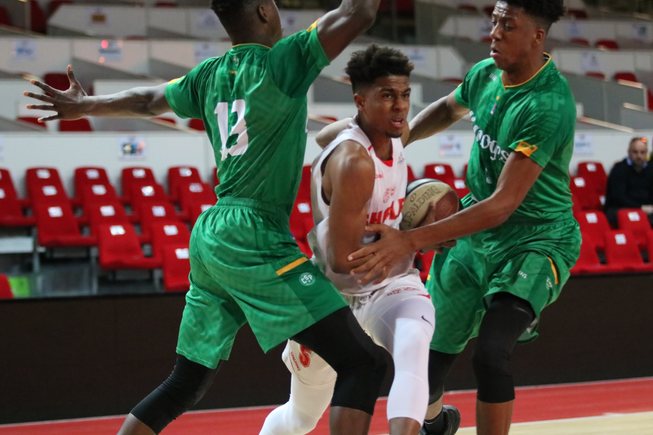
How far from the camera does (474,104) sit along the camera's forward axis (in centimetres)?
597

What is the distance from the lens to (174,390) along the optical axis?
5.23m

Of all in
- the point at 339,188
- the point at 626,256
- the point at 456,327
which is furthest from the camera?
the point at 626,256

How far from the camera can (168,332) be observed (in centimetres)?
990

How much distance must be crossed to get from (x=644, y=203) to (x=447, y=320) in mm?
10607

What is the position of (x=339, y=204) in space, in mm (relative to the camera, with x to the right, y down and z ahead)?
(40, -40, 4719)

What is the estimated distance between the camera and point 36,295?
39.7 ft

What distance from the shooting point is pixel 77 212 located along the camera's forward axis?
15656mm

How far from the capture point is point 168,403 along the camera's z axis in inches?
205

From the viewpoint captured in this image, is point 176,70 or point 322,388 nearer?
point 322,388

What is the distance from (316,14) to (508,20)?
20.6m

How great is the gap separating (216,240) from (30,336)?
4.85 metres

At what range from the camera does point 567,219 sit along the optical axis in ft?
18.7

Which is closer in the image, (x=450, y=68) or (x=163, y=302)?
(x=163, y=302)

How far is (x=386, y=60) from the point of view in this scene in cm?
491

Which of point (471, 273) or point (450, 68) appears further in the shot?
point (450, 68)

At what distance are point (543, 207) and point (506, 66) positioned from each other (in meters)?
0.55

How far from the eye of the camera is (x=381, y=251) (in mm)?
4930

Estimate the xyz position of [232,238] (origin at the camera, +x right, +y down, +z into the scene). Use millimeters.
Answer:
(-302, 66, 4875)

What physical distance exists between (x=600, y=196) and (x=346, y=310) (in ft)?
45.7

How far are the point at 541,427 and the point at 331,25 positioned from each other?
14.3 ft

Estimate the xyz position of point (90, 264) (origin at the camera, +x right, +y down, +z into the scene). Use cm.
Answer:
(-216, 43, 1397)

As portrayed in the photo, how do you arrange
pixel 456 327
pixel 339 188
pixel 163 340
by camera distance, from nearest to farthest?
1. pixel 339 188
2. pixel 456 327
3. pixel 163 340
